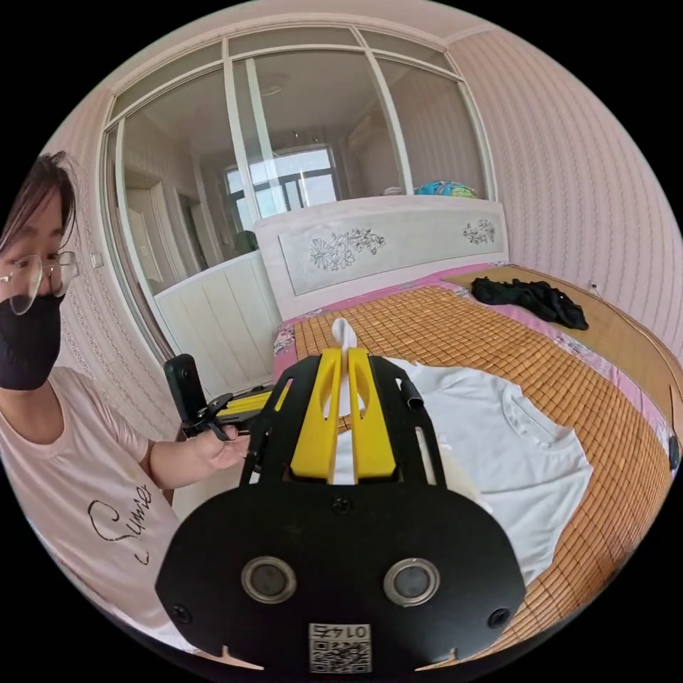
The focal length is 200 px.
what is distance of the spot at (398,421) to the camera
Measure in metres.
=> 0.072
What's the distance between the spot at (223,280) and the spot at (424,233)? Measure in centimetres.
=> 122.4
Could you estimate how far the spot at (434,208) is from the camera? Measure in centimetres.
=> 98.1
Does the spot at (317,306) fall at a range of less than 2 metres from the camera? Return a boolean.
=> True
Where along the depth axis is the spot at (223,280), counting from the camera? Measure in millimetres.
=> 1016
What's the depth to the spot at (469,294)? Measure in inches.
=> 35.2
